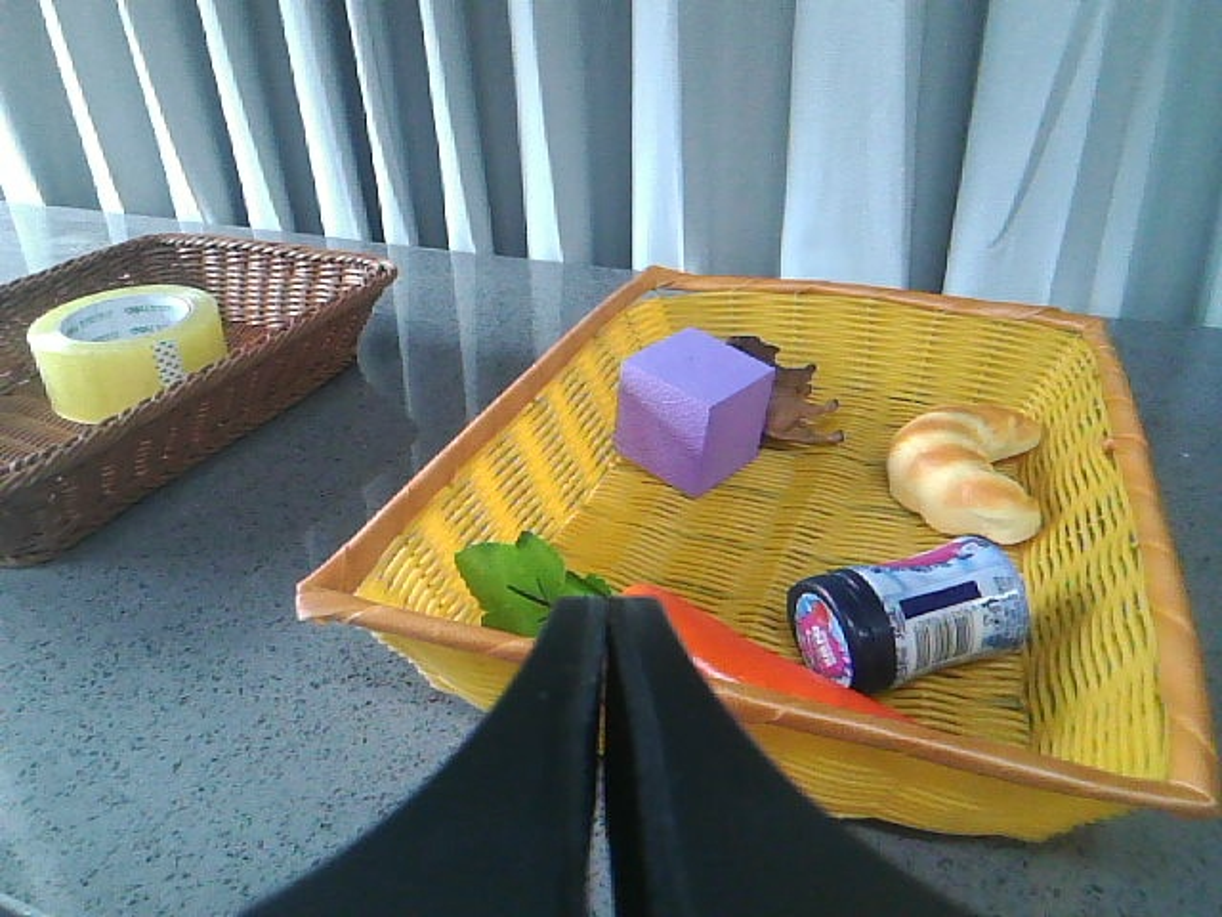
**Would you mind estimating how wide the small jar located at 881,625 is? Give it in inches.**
1.7

